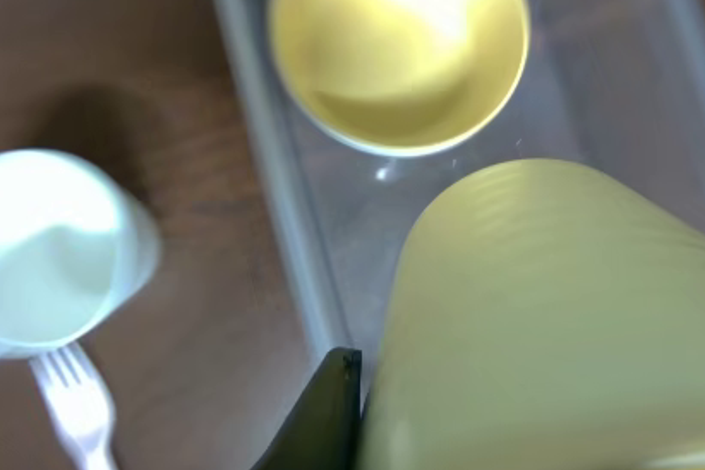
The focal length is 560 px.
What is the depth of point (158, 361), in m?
0.288
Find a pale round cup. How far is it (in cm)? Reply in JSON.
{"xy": [35, 241], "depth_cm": 22.7}
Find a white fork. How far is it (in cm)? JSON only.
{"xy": [69, 379], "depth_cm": 28.0}
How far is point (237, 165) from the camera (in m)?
0.303
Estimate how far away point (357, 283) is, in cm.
30.1
